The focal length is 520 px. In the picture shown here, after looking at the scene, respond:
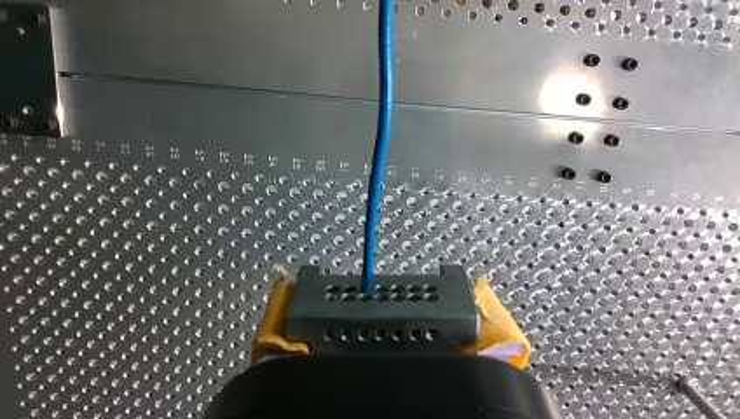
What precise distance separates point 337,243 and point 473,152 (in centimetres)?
14.0

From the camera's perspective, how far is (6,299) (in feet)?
1.555

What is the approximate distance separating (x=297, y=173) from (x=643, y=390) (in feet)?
1.269

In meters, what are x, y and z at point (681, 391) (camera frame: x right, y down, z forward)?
(0.298, 0.162, 0.508)

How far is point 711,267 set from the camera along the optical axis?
18.46 inches

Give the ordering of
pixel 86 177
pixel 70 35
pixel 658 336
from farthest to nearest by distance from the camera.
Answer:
pixel 658 336 → pixel 86 177 → pixel 70 35

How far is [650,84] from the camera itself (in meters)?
0.420

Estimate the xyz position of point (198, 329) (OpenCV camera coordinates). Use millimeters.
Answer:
(-160, 96, 484)

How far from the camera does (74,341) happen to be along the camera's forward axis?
1.604ft

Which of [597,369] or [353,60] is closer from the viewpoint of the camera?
[353,60]

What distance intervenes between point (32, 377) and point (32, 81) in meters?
0.280

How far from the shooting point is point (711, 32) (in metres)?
0.408

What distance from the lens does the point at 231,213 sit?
17.77 inches

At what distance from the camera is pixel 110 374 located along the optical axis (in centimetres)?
49.9

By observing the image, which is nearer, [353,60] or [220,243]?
[353,60]

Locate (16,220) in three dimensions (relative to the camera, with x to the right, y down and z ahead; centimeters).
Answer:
(-30.5, -0.3, 45.2)

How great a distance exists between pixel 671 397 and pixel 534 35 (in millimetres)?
368

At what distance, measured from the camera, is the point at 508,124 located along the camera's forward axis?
429 millimetres

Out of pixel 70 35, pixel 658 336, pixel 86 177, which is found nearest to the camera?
pixel 70 35

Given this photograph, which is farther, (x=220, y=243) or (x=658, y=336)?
(x=658, y=336)

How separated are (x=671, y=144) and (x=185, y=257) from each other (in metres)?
0.422

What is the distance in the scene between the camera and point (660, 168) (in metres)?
0.441

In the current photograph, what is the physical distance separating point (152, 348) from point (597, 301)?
412mm
